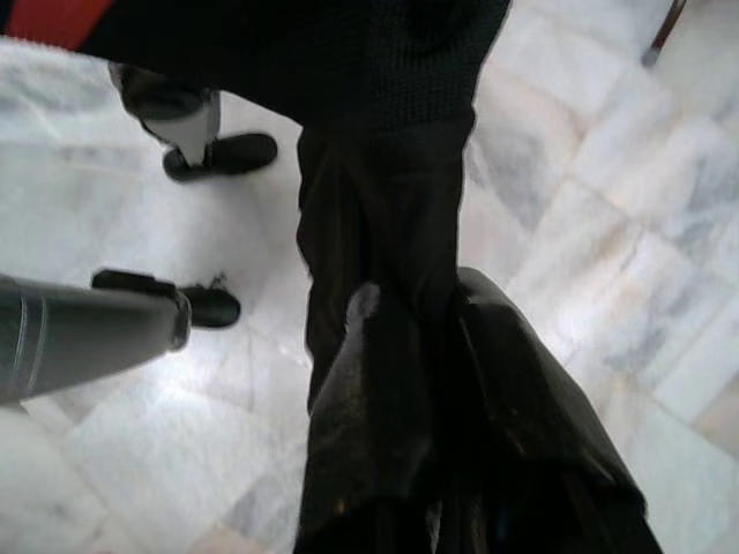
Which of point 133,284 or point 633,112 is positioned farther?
point 633,112

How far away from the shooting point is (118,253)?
2.557ft

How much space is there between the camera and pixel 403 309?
0.232 feet

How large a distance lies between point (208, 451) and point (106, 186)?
0.486m

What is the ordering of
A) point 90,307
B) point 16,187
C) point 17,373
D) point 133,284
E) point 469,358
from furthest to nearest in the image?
point 16,187
point 133,284
point 90,307
point 17,373
point 469,358

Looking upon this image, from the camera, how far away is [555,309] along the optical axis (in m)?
0.893

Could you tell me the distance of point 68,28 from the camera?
0.094 meters

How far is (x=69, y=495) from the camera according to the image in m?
0.776

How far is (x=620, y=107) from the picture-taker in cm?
91.9

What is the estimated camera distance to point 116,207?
77.9cm

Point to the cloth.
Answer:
(393, 230)

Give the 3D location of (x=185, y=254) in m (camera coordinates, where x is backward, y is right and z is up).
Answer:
(-0.793, -0.323, 0.027)

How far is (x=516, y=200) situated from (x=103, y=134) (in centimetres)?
74.1

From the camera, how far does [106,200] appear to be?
2.548ft

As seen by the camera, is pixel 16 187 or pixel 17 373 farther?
pixel 16 187

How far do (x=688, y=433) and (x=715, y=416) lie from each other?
6.7 cm

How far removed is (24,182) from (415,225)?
912 millimetres

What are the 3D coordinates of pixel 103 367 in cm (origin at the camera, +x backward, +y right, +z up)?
(-34.0, -20.0, -7.2)
